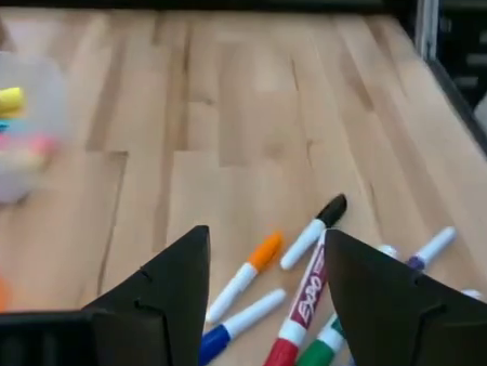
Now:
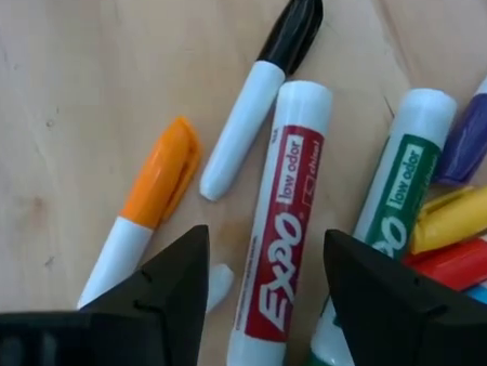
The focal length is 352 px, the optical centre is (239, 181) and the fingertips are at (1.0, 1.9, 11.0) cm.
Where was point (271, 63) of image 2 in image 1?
[320, 221]
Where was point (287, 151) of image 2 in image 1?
[321, 253]
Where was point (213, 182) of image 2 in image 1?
[286, 263]
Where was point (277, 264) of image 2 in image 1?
[308, 295]
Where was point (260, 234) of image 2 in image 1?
[304, 282]
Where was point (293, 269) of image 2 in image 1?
[315, 299]
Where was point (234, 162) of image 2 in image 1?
[297, 257]
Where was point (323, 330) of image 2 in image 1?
[325, 329]
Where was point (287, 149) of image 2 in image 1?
[321, 253]
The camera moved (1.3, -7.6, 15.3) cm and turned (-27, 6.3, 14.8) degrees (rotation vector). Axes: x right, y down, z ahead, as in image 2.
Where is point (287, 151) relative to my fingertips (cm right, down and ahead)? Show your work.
In image 1: (321, 253)
Lens distortion: small
Corrected for the turn = (321, 253) rotated by (27, -6.3, -14.8) degrees = (276, 67)
Shift in y = 67 - 151 = -84 px
Pixels from centre = 67 - 181 = -114 px
Depth = (focal length × move down - pixels from centre × move ahead) / shift = (352 × (-7.6) - (-114) × 15.3) / (-84) = (-2675.2 - (-1744.2)) / (-84) = -931 / (-84) = 11.1 cm
Right of the camera = (x - centre x) × depth / focal length = (287 - 239) × 11.1 / 352 = 1.5 cm
Down from the camera = (y - centre y) × depth / focal length = (151 - 181) × 11.1 / 352 = -0.9 cm
From the fingertips = (right, down, depth) - fingertips = (1.5, -0.9, 11.1) - (1.0, 1.9, 11.0) = (0.5, -2.8, 0.1) cm
Between the fingers? no
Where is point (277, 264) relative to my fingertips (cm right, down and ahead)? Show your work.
In image 1: (308, 295)
Lens distortion: small
Corrected for the turn = (308, 295) rotated by (27, -6.3, -14.8) degrees = (271, 111)
Shift in y = 111 - 264 = -153 px
Pixels from centre = 111 - 181 = -70 px
Depth = (focal length × move down - pixels from centre × move ahead) / shift = (352 × (-7.6) - (-70) × 15.3) / (-153) = (-2675.2 - (-1071)) / (-153) = -1604.2 / (-153) = 10.5 cm
Right of the camera = (x - centre x) × depth / focal length = (277 - 239) × 10.5 / 352 = 1.1 cm
Down from the camera = (y - centre y) × depth / focal length = (264 - 181) × 10.5 / 352 = 2.5 cm
From the fingertips = (right, down, depth) - fingertips = (1.1, 2.5, 10.5) - (1.0, 1.9, 11.0) = (0.1, 0.6, -0.5) cm
Between the fingers? yes
